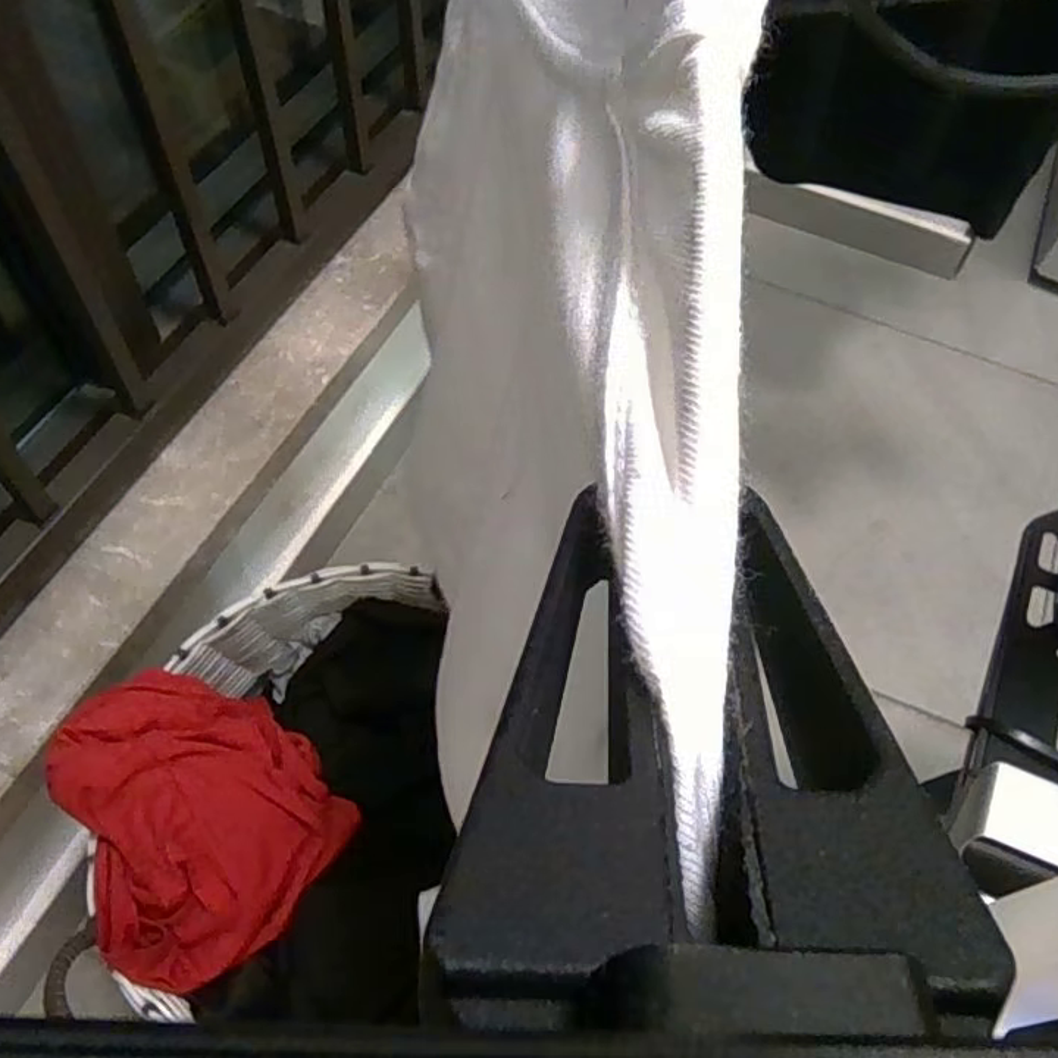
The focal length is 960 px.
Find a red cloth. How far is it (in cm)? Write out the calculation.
Location: (178, 773)
Opposite edges: (97, 696), (270, 940)
Size in the image = √((270 − 97)² + (940 − 696)²) = 299 px
Real size ≈ 21.6 cm
Distance = focal length × real size / size in the image = 960 × 21.6 / 299 = 69.4 cm
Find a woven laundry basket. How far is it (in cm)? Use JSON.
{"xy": [263, 634], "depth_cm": 80.6}
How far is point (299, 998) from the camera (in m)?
0.66
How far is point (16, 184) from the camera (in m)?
0.68
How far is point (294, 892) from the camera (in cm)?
67.2
